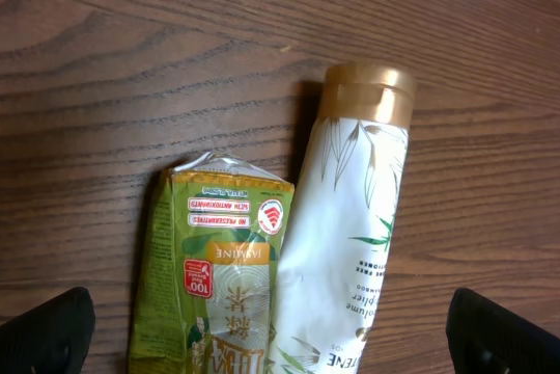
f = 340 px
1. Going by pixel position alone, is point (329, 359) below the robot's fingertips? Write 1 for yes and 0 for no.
1.
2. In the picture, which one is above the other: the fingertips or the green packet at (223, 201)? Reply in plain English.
In the picture, the green packet at (223, 201) is above the fingertips.
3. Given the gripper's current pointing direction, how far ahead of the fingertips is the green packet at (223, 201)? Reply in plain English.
Moving straight along its axis, the tool tip reaches the level of the green packet at (223, 201) after 0.045 metres.
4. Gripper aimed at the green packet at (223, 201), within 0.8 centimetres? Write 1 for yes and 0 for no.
0
